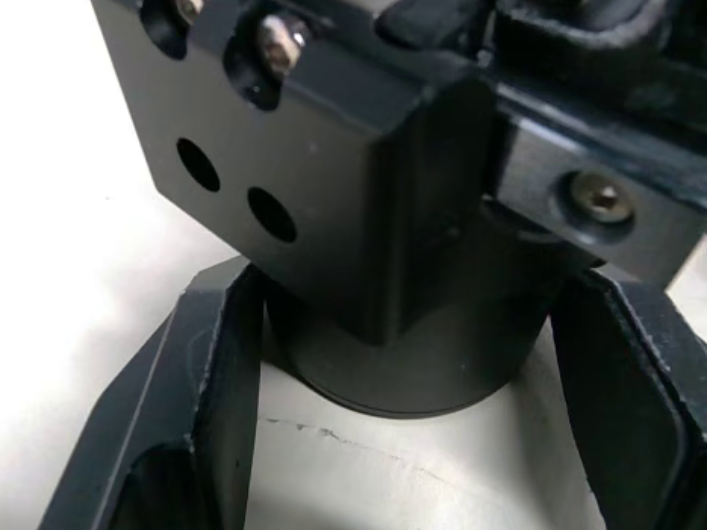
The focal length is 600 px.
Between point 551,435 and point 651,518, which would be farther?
point 551,435

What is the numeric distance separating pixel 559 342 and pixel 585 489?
0.021 m

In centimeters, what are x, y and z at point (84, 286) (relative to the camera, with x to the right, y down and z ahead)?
(-4.7, 0.4, 10.4)

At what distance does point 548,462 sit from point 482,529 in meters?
0.014

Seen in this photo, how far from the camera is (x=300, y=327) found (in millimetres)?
80

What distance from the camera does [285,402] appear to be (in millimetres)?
91

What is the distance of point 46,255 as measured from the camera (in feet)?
0.353

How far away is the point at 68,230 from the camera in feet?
0.363

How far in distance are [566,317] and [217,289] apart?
0.153 ft

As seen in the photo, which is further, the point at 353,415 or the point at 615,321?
the point at 353,415

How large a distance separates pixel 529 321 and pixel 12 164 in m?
0.107

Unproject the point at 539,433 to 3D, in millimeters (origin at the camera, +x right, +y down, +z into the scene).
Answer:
(28, 25, 90)

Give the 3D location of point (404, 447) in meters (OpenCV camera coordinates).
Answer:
(0.008, 0.027, 0.089)

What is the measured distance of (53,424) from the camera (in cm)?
9.0

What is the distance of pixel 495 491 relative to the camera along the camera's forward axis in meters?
0.085

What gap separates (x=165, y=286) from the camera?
10.4 cm

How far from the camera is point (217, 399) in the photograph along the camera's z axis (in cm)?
6.3

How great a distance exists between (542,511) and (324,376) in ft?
0.116

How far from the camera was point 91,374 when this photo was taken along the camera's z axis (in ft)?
0.310

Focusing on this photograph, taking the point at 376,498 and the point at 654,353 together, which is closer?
the point at 654,353
